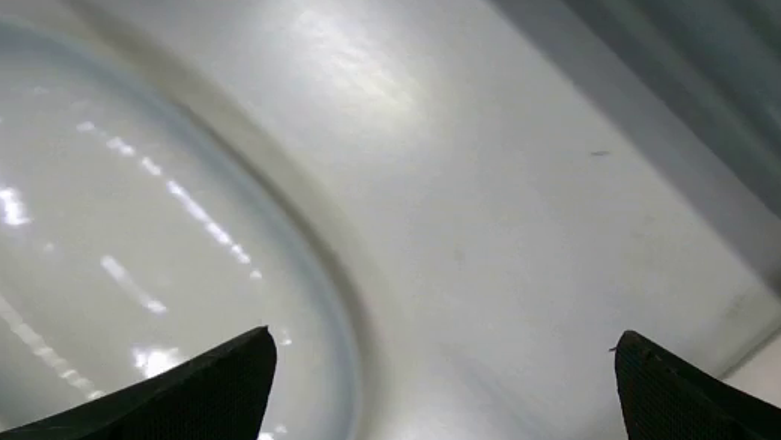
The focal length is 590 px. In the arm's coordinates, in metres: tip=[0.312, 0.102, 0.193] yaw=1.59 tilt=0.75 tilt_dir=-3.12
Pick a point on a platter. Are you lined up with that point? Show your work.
Platter: at (109, 286)
Where the gripper would land if lowered vertically: (460, 260)
Error right in the picture ~ -0.202 m
Error up in the picture ~ -0.016 m
Picture right, in the arm's axes = (cos(yaw), sin(yaw)) = (cos(1.59), sin(1.59)) = (-0.019, 1.000)
Picture up, in the arm's axes = (-sin(yaw), cos(yaw)) = (-1.000, -0.019)
Move = error right * picture right + error up * picture up = -0.202 * (-0.019, 1.000) + (-0.016) * (-1.000, -0.019) = (0.020, -0.202) m
Goal = tip + move = (0.312, 0.102) + (0.020, -0.202) = (0.332, -0.100) m
Length of the move = sqrt(0.020**2 + (-0.202)**2) = 0.203 m
Lined up (within 0.02 m)? 0.203 >= 0.02, so no
